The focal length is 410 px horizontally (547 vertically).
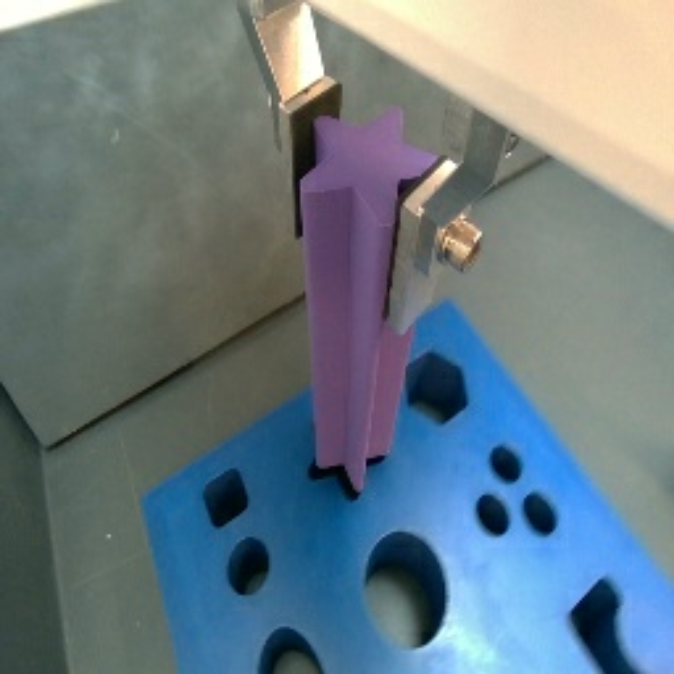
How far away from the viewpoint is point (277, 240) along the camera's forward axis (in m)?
0.35

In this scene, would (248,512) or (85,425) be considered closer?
(248,512)

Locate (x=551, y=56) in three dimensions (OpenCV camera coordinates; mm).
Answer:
(35, -34, 64)

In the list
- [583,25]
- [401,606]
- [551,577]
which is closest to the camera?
[583,25]

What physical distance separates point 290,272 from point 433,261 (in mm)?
259

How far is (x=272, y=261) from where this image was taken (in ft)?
1.16

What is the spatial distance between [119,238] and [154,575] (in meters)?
0.18

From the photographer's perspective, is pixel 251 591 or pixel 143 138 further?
pixel 143 138

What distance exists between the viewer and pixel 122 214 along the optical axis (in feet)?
1.00

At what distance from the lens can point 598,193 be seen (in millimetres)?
439

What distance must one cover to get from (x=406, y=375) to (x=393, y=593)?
0.347 feet

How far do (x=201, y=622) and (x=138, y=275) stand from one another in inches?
7.76

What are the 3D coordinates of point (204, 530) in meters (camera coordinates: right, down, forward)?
(-0.069, 0.079, 0.228)

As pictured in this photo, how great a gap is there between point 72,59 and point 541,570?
381 millimetres

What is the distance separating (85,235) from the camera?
29.6 cm

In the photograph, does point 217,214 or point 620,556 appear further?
point 217,214

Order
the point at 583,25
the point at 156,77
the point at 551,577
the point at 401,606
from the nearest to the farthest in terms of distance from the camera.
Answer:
the point at 583,25 < the point at 551,577 < the point at 401,606 < the point at 156,77

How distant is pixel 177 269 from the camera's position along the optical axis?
0.32 m

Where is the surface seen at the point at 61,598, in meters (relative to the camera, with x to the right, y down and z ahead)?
(-0.169, 0.123, 0.258)

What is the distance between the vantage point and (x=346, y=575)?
0.22 metres

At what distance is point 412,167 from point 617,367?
299 millimetres

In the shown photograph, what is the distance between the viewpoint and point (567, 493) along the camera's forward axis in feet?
0.77

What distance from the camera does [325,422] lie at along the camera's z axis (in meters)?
0.19
